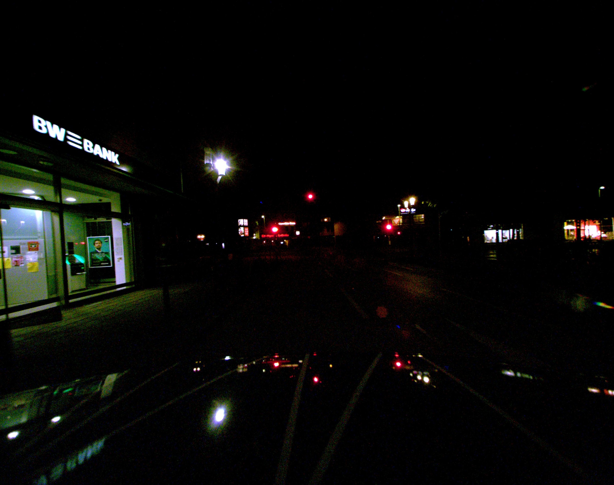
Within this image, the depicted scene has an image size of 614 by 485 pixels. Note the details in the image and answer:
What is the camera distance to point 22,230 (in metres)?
6.49

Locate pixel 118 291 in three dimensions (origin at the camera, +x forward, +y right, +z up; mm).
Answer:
(7106, -6250, -1525)

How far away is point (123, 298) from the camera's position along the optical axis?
7095mm

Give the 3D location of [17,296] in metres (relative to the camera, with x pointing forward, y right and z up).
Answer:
(6.41, -8.64, -1.52)

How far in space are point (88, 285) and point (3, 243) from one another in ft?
10.2

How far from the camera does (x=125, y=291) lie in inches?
299

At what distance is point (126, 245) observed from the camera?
775 cm

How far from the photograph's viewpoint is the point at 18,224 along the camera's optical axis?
646cm

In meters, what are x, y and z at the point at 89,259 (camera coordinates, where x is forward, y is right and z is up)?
(8.45, -8.58, -0.58)

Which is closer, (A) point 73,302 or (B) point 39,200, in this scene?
(A) point 73,302

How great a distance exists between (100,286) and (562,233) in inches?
2321

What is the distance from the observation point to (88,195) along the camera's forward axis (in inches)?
275

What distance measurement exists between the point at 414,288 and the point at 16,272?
40.8ft

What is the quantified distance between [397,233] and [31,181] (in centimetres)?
4650

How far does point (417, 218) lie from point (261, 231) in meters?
35.8

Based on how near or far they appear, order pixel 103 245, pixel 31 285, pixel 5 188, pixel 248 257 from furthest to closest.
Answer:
pixel 248 257 → pixel 103 245 → pixel 31 285 → pixel 5 188

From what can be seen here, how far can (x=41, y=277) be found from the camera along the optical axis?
674 cm

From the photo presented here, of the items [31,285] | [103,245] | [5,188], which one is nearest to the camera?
[5,188]

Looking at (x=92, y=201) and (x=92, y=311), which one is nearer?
(x=92, y=311)

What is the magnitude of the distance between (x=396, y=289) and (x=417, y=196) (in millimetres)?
41879

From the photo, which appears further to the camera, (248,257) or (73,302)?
(248,257)

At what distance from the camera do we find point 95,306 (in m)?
6.20

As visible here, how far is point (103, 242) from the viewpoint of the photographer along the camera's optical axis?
846 centimetres
